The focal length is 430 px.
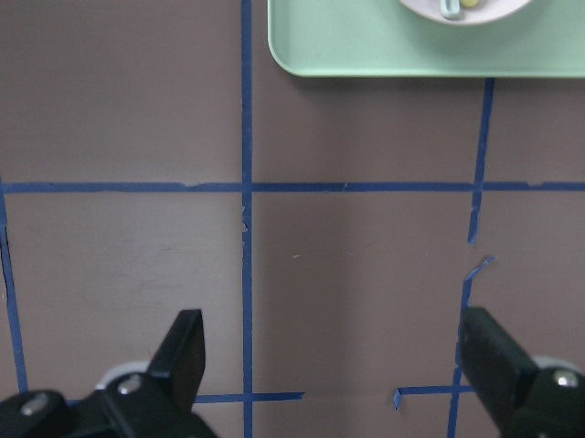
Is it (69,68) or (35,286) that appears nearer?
(69,68)

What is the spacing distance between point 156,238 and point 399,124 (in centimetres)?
27.0

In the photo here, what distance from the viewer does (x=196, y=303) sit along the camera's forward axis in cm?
45.0

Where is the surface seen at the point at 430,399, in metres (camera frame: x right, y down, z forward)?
(0.151, 0.211, 0.495)

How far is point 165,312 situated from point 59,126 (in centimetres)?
21.0

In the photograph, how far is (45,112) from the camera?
1.311 feet

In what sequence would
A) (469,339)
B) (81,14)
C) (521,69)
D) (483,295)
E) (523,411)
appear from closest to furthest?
1. (523,411)
2. (469,339)
3. (81,14)
4. (521,69)
5. (483,295)

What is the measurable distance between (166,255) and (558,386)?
1.287 ft

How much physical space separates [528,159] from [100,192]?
1.431 feet

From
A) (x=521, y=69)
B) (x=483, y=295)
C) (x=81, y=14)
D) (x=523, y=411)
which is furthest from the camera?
(x=483, y=295)

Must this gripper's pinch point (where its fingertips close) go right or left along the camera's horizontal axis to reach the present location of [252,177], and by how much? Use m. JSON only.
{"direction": "left", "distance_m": 0.059}

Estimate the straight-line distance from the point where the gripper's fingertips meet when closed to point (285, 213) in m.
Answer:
0.282

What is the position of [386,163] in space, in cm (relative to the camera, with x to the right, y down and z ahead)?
(8.7, -5.4, 43.4)

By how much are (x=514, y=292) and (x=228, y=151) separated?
0.346m

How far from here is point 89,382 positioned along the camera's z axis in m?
0.459

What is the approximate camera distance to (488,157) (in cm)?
44.1

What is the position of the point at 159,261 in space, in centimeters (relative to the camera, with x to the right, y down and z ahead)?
(-14.4, 4.5, 43.7)

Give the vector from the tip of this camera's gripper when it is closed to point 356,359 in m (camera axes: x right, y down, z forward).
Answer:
(0.051, 0.120, 0.318)

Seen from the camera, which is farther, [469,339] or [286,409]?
[286,409]

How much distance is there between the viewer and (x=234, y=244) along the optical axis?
44.0 centimetres

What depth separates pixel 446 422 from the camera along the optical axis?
19.81 inches

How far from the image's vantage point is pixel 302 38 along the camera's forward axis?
0.402 m

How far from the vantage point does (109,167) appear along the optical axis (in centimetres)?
41.4

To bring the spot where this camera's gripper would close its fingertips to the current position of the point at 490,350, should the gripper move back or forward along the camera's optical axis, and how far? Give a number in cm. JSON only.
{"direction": "back", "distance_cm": 3.9}

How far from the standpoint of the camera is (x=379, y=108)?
422 millimetres

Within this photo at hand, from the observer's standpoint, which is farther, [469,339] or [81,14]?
[81,14]

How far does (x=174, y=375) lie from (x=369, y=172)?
350 mm
